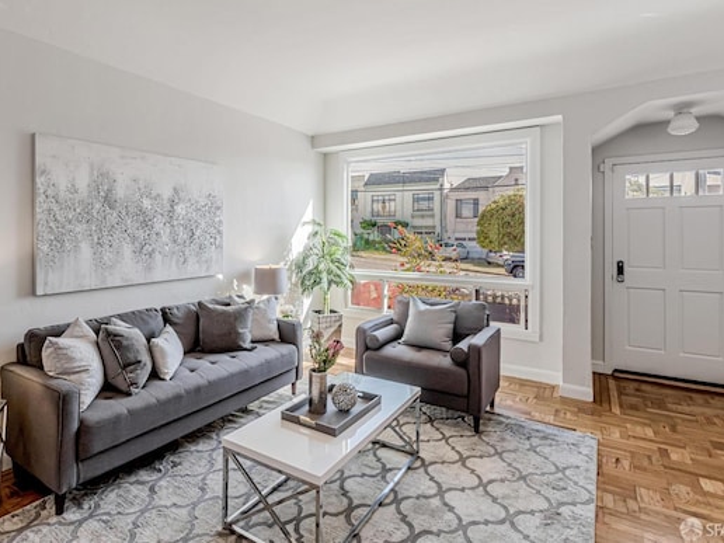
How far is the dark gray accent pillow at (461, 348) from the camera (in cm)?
309.2
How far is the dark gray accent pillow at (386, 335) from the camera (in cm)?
360.5
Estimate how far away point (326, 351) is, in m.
2.42
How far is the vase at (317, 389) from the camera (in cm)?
241.2
